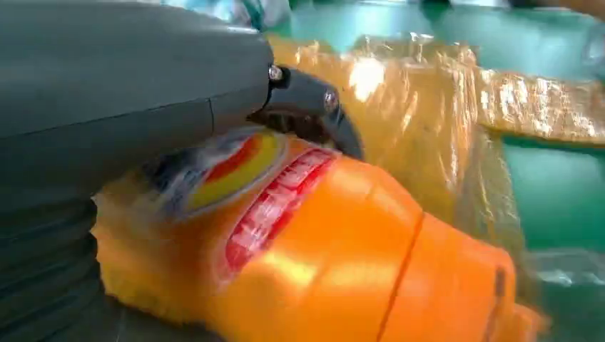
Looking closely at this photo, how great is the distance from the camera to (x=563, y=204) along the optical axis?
0.196 meters

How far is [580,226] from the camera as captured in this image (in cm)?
18.4

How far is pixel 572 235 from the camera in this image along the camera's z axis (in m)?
0.181

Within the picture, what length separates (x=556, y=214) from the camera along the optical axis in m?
0.191

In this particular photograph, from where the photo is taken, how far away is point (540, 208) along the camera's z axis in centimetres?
19.5
